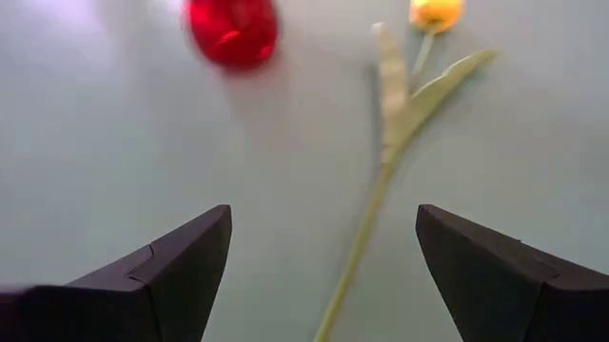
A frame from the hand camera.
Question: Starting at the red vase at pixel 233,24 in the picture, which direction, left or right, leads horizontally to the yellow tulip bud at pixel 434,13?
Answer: right

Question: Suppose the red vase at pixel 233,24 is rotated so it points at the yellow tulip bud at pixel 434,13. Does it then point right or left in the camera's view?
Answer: right

